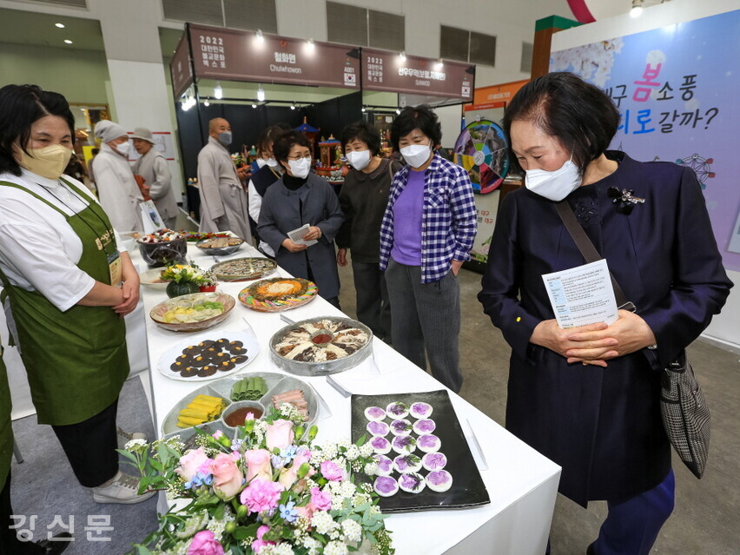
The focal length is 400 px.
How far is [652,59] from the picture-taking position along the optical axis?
9.90 ft

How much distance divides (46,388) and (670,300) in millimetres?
2000

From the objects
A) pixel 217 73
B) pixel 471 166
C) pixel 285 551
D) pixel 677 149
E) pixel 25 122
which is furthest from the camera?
pixel 471 166

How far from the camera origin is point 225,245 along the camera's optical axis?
2.75m

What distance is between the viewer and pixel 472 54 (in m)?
9.05

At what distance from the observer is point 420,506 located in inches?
31.7

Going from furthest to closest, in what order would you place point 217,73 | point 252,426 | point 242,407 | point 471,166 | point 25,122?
1. point 471,166
2. point 217,73
3. point 25,122
4. point 242,407
5. point 252,426

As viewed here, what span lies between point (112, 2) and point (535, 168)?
7255mm

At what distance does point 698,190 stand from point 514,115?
492 mm

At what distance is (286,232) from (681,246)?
2.10m

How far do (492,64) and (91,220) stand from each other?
10.0 metres

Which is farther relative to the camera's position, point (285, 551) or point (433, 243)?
point (433, 243)

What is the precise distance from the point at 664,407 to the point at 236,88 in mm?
9584

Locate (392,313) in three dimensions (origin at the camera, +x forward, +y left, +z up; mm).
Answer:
(2498, -140, -226)

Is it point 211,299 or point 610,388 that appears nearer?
point 610,388

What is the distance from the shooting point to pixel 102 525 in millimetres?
1817

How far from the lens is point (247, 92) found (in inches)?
365

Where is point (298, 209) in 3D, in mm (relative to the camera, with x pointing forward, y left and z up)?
(2581, 456, 434)

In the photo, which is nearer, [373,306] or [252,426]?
[252,426]

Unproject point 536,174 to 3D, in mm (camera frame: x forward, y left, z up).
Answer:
(1060, -442, 274)

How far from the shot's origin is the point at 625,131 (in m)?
3.24

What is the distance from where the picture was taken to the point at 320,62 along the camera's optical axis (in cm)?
444

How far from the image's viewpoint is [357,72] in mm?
4712
